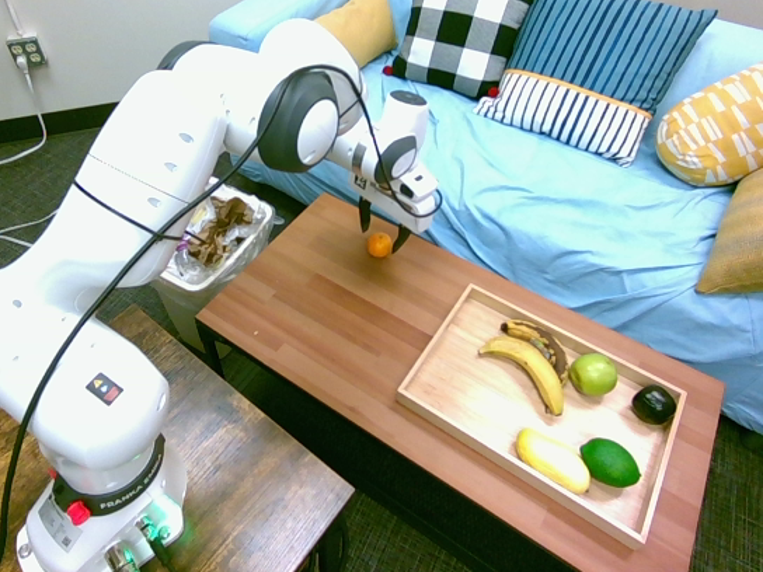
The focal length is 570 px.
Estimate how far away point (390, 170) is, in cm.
94.5
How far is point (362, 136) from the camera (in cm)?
95.2
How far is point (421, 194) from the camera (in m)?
1.042
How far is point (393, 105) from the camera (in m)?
0.967
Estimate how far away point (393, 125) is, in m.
0.954
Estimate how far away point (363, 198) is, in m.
1.190
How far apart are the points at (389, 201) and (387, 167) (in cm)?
18.9
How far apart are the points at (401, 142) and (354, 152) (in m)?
0.081
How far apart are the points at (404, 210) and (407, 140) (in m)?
0.182
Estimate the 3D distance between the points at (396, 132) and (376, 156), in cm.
5.6
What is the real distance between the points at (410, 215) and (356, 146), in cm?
21.2
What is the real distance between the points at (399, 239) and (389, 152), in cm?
27.6
